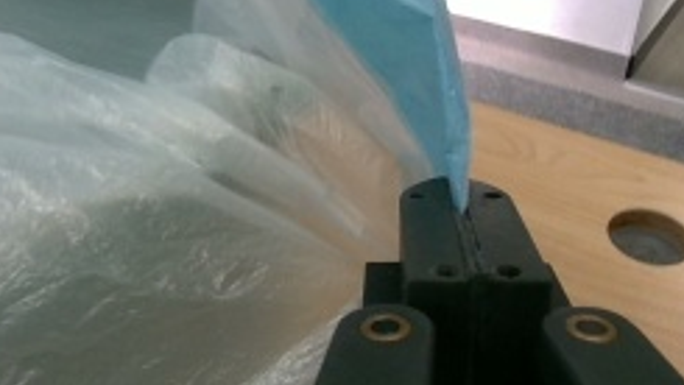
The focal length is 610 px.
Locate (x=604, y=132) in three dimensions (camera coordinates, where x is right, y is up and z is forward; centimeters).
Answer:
(66.0, 15.1, 147.1)

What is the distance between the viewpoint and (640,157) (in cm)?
40.7

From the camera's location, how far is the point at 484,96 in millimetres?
1651

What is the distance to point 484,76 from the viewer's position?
1.73 m

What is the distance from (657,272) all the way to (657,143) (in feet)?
4.09

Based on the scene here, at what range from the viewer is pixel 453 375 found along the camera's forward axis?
8.0 cm

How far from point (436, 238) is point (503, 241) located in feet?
0.03

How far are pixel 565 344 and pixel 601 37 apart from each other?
1.76 meters

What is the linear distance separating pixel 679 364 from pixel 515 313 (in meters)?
0.25

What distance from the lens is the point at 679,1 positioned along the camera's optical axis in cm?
190.3

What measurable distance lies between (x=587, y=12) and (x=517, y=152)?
1.39 m

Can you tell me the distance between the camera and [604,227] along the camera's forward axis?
1.169ft

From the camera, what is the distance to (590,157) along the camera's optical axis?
0.41 metres

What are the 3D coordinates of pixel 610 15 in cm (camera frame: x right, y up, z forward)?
(72.4, 47.9, 157.7)

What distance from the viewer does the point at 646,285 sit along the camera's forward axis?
0.32m

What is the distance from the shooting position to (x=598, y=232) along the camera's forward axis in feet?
1.16

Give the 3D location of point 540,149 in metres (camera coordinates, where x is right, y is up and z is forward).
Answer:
(0.142, 0.031, 0.423)

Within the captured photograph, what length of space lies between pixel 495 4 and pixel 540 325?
6.007ft
